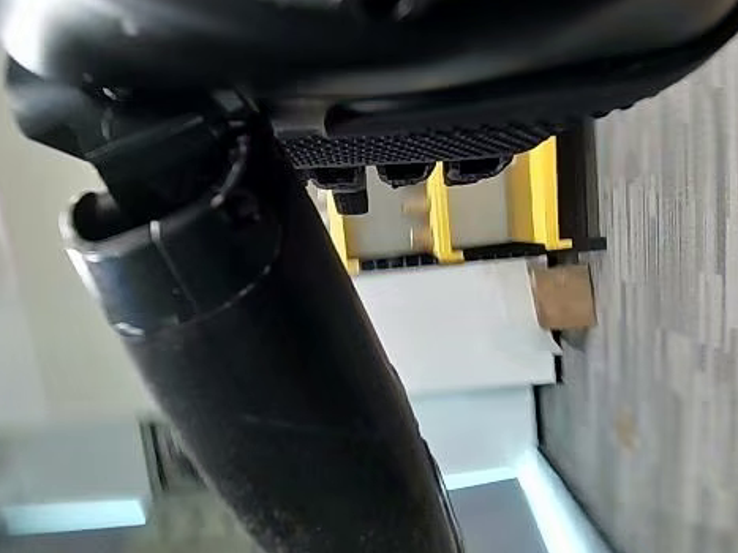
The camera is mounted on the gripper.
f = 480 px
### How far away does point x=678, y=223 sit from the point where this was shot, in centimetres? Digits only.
129.4

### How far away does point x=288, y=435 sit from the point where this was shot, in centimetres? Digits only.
6.6

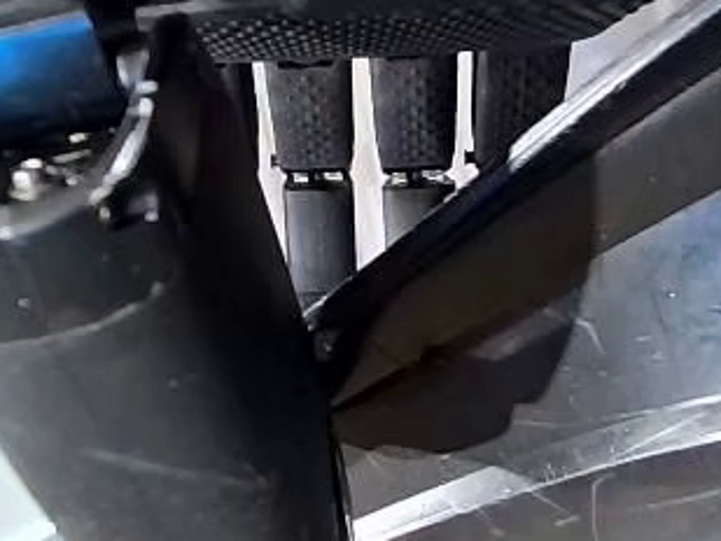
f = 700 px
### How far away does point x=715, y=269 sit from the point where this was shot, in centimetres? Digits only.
9.1

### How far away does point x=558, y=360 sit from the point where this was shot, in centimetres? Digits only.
8.7

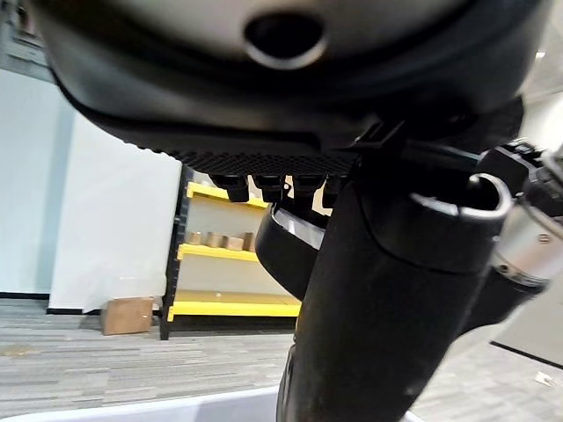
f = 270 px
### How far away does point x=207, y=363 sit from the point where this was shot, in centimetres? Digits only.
114.8

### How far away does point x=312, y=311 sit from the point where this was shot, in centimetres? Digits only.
7.7

